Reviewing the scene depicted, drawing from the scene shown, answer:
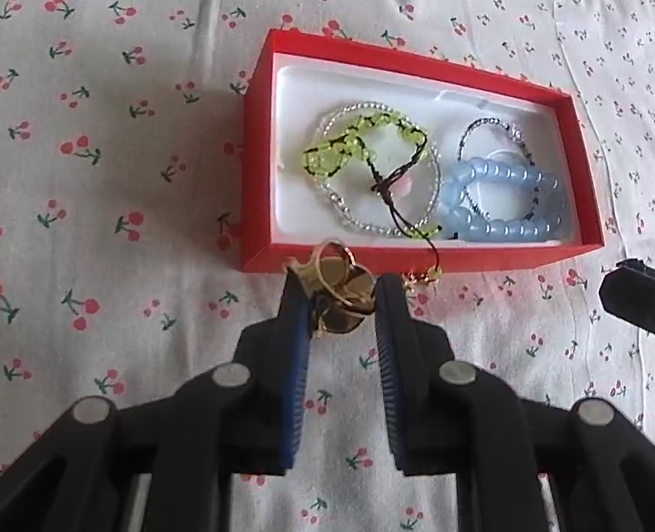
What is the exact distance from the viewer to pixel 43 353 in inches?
6.09

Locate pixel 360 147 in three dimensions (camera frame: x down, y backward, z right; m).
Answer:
(-0.048, -0.181, 0.013)

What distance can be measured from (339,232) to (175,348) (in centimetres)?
8.2

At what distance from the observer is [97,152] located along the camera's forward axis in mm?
179

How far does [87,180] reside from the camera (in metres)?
0.175

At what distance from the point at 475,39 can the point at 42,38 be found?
0.278 m

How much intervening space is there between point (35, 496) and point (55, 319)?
121 mm

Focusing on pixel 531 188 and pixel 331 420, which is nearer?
pixel 331 420

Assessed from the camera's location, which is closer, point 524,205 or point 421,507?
point 421,507

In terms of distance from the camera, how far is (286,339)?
96 mm

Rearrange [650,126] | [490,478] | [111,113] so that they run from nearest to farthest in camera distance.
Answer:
1. [490,478]
2. [111,113]
3. [650,126]

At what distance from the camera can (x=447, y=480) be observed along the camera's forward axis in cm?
21.0

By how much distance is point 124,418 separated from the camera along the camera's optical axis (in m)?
0.076

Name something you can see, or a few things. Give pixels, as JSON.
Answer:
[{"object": "shiny gold ring", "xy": [335, 293]}]

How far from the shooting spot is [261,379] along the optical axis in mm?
85

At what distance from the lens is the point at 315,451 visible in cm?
19.4

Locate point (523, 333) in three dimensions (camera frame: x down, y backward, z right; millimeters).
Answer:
(41, -239, 107)

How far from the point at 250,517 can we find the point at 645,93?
494 millimetres
